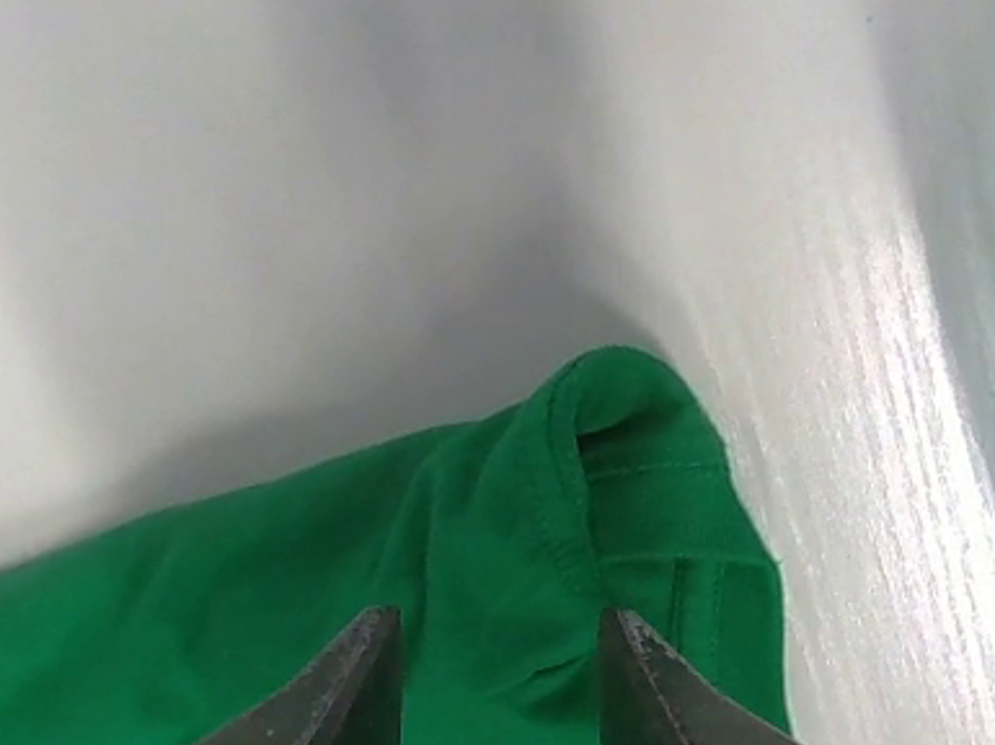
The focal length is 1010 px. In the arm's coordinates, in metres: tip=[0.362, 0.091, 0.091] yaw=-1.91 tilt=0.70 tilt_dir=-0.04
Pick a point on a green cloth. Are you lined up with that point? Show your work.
Green cloth: pixel (9, 697)
Where the gripper would land, going straight down: (544, 542)
Offset right in the picture ≈ -0.143 m
Offset up in the picture ≈ -0.055 m
Picture right, in the arm's axes = (cos(yaw), sin(yaw)) = (cos(-1.91), sin(-1.91)) = (-0.333, -0.943)
Picture up, in the arm's axes = (-sin(yaw), cos(yaw)) = (0.943, -0.333)
Move = offset right × picture right + offset up × picture up = -0.143 × (-0.333, -0.943) + (-0.055) × (0.943, -0.333) = (-0.004, 0.153) m
Target = tip + move = (0.362, 0.091) + (-0.004, 0.153) = (0.358, 0.244) m
Length of the move = √((-0.004)² + 0.153²) = 0.153 m
Lined up (within 0.02 m)? 0.153 ≥ 0.02, so no
